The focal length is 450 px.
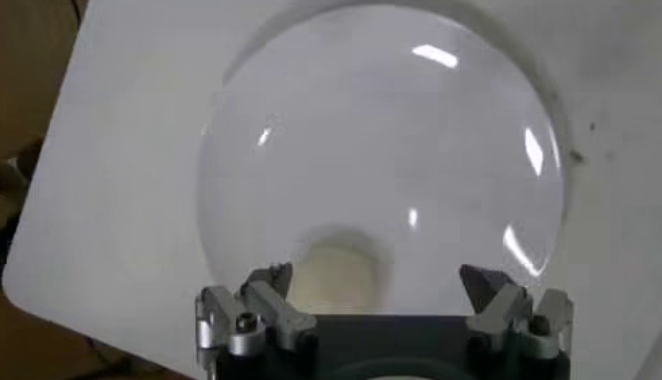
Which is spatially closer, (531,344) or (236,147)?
(531,344)

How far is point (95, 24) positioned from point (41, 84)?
0.909m

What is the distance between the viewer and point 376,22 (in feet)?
1.136

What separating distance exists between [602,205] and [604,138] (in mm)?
61

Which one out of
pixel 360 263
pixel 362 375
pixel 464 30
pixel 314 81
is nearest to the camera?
pixel 362 375

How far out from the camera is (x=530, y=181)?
1.224ft

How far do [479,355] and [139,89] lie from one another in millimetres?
355

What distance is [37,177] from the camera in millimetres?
414

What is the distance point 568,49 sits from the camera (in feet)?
1.194

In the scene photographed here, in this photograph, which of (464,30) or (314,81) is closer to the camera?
(464,30)

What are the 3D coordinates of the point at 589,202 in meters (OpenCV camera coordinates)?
(0.233, 0.012, 0.388)

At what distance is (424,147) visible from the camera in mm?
383

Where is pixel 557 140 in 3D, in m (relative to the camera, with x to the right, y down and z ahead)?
(0.199, -0.043, 0.379)

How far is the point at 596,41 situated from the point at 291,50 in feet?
0.845

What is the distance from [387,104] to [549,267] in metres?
0.211

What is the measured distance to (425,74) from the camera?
36.3cm

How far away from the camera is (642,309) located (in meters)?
0.404

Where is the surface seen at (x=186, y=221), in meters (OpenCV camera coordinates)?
(-0.130, 0.028, 0.413)

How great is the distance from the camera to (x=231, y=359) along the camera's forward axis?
148 millimetres

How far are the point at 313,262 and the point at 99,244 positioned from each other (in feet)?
0.650

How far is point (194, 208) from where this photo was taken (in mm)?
380

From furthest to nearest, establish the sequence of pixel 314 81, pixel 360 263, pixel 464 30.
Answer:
pixel 360 263 > pixel 314 81 > pixel 464 30

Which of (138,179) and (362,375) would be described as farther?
(138,179)
